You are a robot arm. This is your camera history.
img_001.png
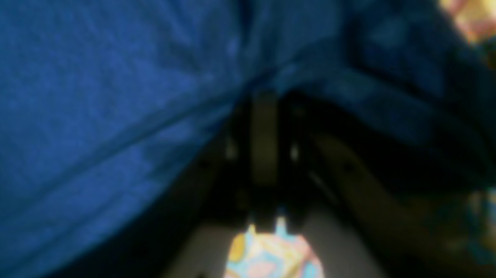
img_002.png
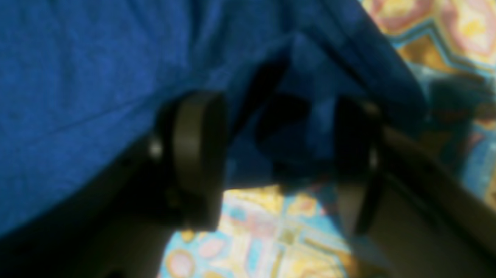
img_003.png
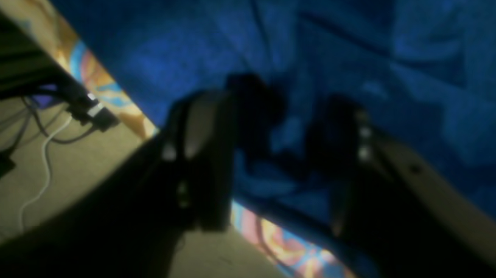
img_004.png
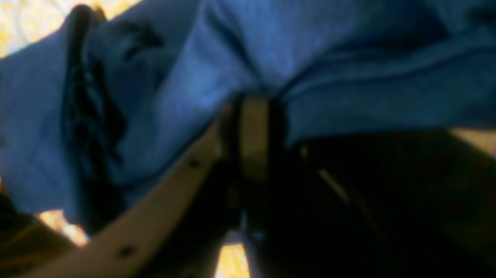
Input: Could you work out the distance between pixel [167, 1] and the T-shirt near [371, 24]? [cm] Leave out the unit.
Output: 11
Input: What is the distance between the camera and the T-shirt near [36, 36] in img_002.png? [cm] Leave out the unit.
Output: 21
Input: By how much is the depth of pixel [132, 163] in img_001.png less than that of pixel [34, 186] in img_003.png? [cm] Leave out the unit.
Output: 70
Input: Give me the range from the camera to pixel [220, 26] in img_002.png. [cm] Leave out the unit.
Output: 18
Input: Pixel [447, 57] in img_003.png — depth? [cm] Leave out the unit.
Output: 13
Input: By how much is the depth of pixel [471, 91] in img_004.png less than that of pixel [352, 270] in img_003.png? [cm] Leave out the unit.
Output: 10
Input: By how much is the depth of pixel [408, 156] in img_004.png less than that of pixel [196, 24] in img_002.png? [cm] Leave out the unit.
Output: 6
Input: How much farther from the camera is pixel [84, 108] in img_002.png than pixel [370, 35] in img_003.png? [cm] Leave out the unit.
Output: 7
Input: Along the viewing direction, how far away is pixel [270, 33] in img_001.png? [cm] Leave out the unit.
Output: 16
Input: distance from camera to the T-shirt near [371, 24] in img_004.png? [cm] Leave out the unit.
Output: 10
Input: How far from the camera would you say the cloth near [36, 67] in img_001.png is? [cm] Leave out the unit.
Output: 20
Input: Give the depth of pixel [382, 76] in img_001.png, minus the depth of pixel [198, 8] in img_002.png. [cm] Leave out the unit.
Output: -5
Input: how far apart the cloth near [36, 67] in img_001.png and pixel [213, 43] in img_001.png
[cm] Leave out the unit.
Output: 11
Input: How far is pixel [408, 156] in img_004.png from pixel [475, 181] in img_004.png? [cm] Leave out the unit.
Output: 3
